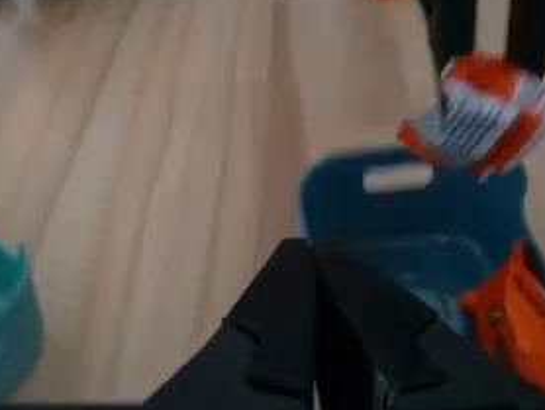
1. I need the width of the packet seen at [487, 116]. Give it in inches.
roughly 1.2 inches
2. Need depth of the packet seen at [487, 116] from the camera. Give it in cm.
17.5 centimeters.
